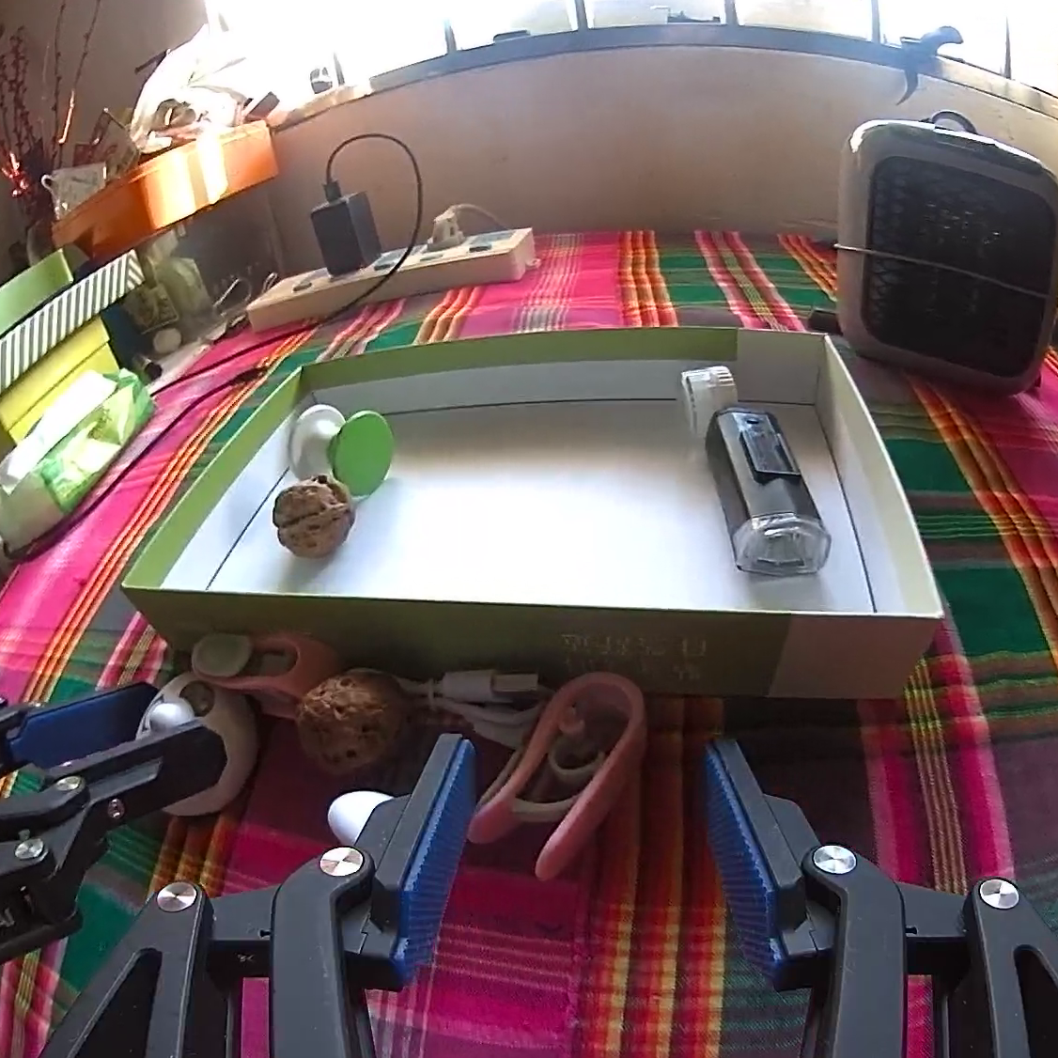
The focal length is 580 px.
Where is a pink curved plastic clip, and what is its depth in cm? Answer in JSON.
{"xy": [593, 696], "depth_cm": 13.1}
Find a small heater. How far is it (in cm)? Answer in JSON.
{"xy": [953, 222], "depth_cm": 17.5}
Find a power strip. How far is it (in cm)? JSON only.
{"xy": [493, 256], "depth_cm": 36.5}
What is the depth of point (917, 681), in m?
0.140
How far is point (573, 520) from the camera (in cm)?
19.3
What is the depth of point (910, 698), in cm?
13.7
